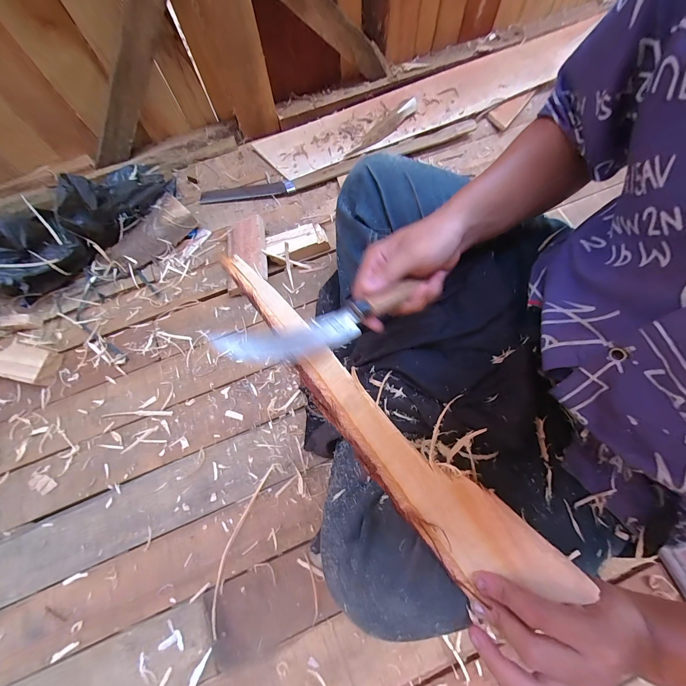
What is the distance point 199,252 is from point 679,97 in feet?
2.153

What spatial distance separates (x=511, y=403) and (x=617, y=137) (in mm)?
257

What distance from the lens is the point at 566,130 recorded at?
0.301 m

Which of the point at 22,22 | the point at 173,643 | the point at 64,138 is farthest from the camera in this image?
the point at 64,138

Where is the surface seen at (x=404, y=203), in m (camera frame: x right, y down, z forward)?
(0.078, -0.178, 0.392)

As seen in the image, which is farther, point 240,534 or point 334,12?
point 334,12

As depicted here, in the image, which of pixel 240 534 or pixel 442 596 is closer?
pixel 442 596

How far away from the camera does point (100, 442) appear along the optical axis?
508 mm

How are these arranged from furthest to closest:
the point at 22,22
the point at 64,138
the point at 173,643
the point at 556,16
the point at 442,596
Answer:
the point at 556,16 > the point at 64,138 > the point at 22,22 > the point at 173,643 > the point at 442,596

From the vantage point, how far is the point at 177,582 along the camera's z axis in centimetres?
43.8

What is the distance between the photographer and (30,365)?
52.2 centimetres

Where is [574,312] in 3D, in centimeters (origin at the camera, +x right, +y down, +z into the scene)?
(22.2, -3.0, 29.6)

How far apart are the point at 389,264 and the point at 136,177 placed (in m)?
0.662

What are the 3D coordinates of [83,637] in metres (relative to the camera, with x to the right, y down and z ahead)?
(-0.353, 0.402, 0.419)

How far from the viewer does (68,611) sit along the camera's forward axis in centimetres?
43.0

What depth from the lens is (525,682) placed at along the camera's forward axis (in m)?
0.199

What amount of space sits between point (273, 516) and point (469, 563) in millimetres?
314

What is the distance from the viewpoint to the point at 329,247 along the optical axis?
0.602 m

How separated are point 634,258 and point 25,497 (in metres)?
0.839

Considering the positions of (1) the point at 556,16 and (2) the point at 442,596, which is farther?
(1) the point at 556,16

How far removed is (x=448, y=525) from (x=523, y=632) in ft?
0.240

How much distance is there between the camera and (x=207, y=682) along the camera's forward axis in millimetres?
397

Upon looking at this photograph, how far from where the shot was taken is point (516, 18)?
730mm
